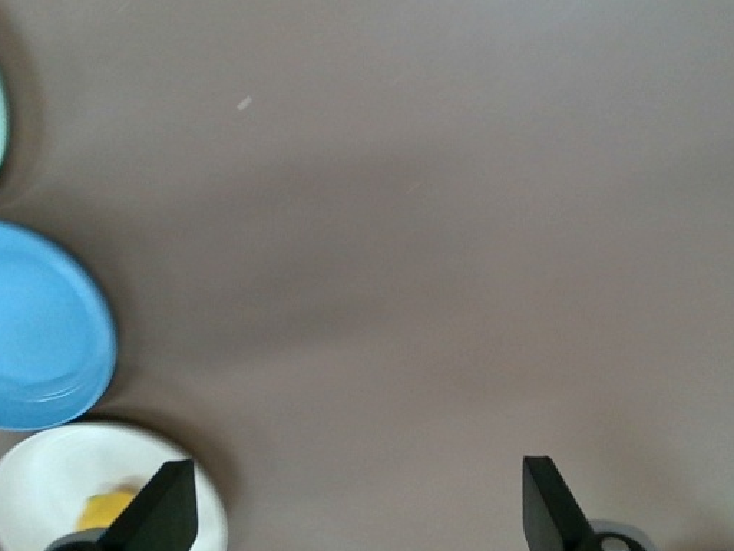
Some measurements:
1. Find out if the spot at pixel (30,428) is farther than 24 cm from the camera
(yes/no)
Yes.
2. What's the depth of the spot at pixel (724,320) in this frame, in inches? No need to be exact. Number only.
18
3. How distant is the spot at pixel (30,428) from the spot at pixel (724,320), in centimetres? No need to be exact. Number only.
62
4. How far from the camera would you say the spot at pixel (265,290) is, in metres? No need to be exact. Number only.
0.48
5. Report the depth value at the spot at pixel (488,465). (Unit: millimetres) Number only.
527
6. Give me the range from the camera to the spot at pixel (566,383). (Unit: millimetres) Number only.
492
